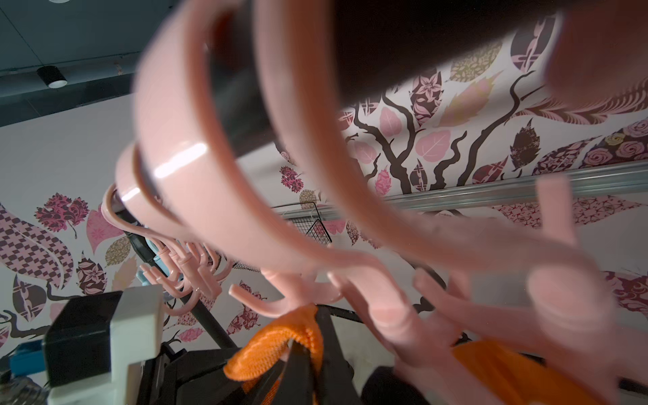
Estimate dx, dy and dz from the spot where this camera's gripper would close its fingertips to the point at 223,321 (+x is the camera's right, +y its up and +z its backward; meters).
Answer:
(-0.324, -0.361, -0.695)

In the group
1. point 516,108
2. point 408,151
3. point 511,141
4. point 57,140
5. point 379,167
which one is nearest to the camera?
point 516,108

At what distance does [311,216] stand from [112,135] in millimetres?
599

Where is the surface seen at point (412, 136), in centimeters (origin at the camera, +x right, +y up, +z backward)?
(18.9, 10.6, -44.4)

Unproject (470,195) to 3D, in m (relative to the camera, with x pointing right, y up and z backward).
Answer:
(0.294, -0.002, -0.430)

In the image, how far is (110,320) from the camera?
0.414 ft

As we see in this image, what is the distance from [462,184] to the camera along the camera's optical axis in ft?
1.465

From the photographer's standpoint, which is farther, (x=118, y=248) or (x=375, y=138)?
(x=118, y=248)

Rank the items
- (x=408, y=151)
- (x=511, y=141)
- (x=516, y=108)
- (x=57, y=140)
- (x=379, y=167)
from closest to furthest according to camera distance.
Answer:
(x=516, y=108)
(x=511, y=141)
(x=408, y=151)
(x=379, y=167)
(x=57, y=140)

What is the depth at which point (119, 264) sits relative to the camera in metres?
0.614

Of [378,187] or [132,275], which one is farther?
[132,275]

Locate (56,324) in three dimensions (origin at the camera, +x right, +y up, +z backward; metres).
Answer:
(-0.138, -0.065, -0.121)

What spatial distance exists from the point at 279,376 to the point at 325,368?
0.155 meters

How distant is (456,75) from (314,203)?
44.0cm

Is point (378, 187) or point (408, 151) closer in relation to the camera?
point (408, 151)

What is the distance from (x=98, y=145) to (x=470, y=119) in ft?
2.889

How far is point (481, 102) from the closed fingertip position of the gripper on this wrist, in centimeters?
42.2

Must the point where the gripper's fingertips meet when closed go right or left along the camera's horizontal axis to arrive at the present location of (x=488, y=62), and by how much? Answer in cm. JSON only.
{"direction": "right", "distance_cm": 25.5}

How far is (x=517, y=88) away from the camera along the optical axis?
335 millimetres

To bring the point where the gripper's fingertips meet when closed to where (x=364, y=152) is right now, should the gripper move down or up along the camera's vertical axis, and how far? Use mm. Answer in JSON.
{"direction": "up", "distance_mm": 140}

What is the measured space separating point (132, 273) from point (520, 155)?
0.928m

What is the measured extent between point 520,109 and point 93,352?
52.8 centimetres

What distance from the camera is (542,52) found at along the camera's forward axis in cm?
30.5

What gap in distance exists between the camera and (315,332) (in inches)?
3.17

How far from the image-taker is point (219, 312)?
784mm

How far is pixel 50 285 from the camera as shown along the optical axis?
1.715 feet

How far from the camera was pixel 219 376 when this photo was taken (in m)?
0.171
